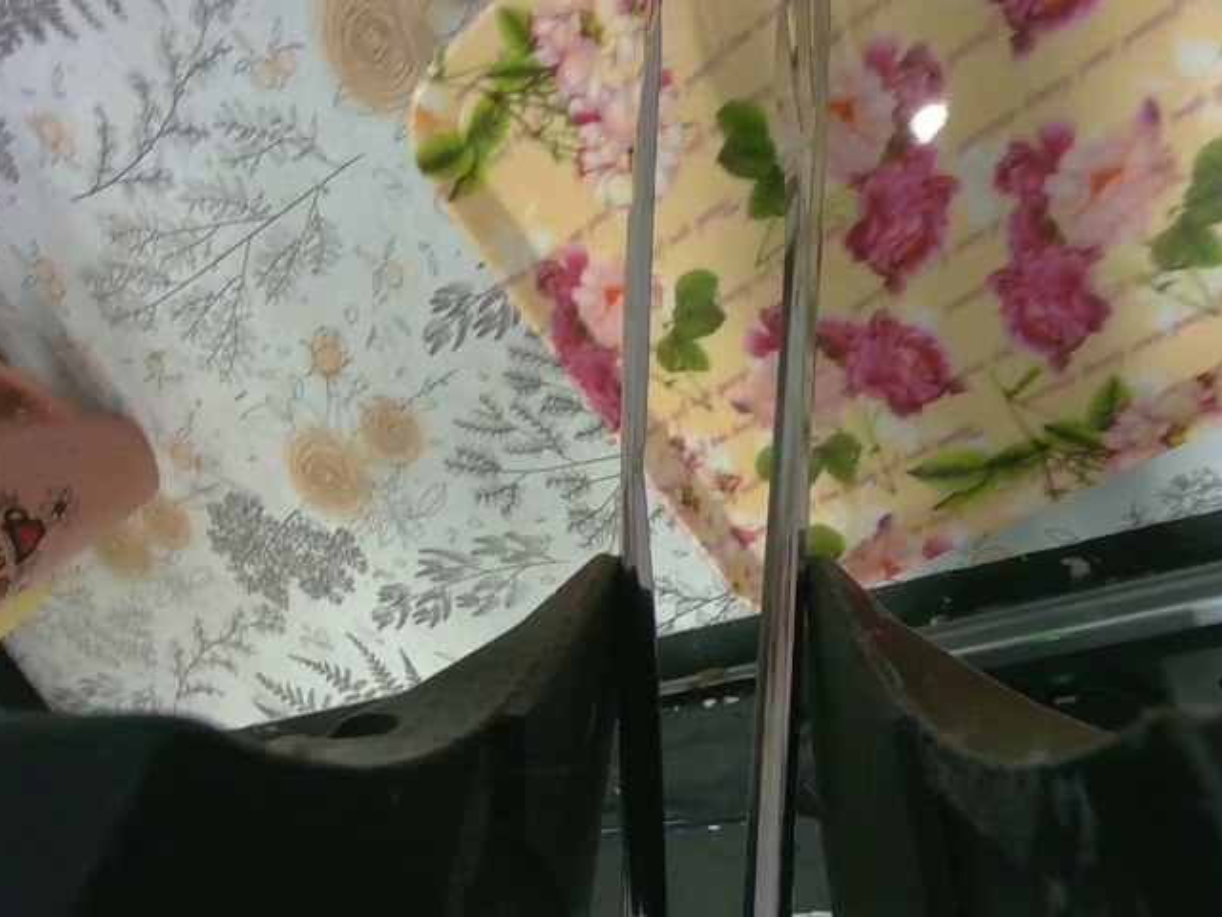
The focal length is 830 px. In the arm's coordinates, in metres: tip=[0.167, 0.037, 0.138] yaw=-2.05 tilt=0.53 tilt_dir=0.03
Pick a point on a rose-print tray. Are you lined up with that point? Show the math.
Rose-print tray: pixel (1138, 228)
Going straight down, the gripper lands at: (829, 363)
Error right in the image: about 0.084 m
Error up in the image: about 0.045 m
Image right, in the arm's axes = (cos(yaw), sin(yaw)) = (cos(-2.05), sin(-2.05)) = (-0.461, -0.887)
Image up, in the arm's axes = (-sin(yaw), cos(yaw)) = (0.887, -0.461)
Move = error right * image right + error up * image up = 0.084 * (-0.461, -0.887) + 0.045 * (0.887, -0.461) = (0.001, -0.095) m
Goal = tip + move = (0.167, 0.037) + (0.001, -0.095) = (0.168, -0.058) m
Length of the move = sqrt(0.001^2 + (-0.095)^2) = 0.095 m
Lined up (within 0.02 m)? 0.095 >= 0.02, so no
